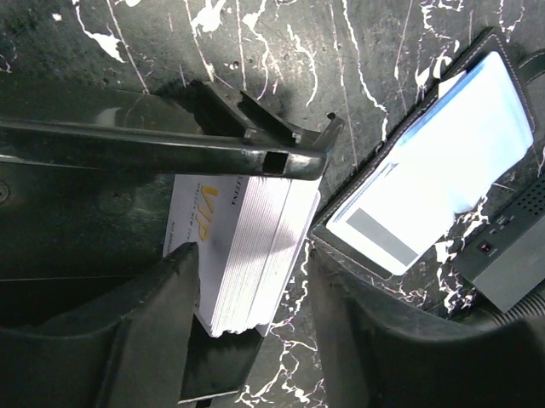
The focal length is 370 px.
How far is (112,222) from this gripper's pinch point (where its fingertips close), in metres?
0.078

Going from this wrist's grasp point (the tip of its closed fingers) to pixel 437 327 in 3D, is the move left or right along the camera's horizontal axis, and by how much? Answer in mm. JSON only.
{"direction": "right", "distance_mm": 37}

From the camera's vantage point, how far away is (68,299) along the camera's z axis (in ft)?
0.585

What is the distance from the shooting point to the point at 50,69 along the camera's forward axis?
13.7 cm

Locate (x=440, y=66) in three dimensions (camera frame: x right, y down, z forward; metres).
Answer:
(0.094, -0.077, 0.210)

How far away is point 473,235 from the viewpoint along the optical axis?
31.6cm

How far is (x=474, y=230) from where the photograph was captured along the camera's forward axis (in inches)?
12.33

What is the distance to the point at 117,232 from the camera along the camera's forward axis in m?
0.184

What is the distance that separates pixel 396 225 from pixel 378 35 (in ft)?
0.401

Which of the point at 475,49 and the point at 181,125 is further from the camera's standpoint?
the point at 475,49

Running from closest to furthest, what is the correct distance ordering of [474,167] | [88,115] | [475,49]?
1. [88,115]
2. [475,49]
3. [474,167]

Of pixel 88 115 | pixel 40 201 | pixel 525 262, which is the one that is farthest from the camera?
pixel 525 262

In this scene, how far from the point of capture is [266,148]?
0.103 metres

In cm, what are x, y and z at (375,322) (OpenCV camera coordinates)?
(2.0, 2.3, 7.1)

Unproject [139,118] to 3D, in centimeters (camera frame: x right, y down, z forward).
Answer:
(-4.2, -2.7, 11.5)

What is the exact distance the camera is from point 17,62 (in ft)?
0.431

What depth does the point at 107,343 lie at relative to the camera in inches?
2.26

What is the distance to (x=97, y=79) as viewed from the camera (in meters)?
0.145

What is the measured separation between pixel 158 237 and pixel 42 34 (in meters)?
0.106

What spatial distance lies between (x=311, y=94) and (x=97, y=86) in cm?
10.0

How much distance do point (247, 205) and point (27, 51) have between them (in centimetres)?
9.9

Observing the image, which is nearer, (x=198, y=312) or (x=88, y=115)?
(x=88, y=115)

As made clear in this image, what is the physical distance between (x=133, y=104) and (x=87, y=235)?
81mm

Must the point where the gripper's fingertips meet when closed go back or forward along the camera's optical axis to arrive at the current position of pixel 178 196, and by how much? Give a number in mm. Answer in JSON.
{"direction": "forward", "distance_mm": 30}

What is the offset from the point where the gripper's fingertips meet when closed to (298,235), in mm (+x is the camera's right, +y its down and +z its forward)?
(19, -6, 3)

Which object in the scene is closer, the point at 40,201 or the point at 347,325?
the point at 347,325

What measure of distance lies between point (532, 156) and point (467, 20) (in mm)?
145
